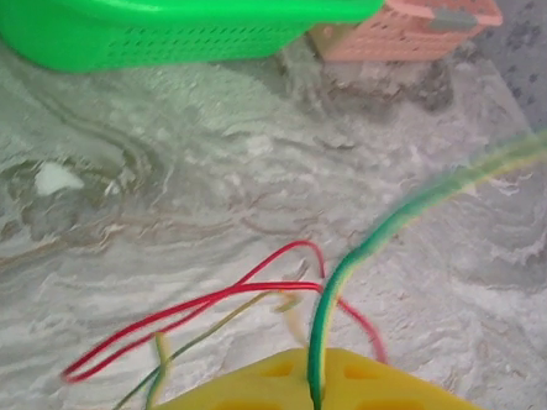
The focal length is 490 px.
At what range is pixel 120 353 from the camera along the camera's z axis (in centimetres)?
23.2

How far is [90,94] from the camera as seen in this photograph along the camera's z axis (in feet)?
0.918

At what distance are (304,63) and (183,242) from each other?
0.203m

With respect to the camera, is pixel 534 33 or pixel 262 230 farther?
pixel 534 33

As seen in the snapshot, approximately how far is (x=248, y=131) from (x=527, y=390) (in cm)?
30.5

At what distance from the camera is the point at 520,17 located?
65.1 centimetres

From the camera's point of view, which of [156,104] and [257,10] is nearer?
[257,10]

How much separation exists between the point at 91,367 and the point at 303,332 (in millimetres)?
119

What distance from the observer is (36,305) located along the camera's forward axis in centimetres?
22.1

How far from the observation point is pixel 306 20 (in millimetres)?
265

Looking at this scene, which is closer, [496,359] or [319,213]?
[319,213]

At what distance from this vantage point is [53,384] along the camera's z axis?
0.697 feet

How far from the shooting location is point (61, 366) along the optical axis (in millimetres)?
217

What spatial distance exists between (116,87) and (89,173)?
0.203ft

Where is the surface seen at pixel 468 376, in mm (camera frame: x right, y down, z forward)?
(145, 127, 351)

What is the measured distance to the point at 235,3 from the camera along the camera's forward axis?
8.94 inches

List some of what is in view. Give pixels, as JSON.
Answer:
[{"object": "green-yellow cable", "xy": [336, 282]}, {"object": "red cable", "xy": [209, 299]}]

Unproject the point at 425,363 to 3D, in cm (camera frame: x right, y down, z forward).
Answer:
(10.6, 11.1, 33.3)
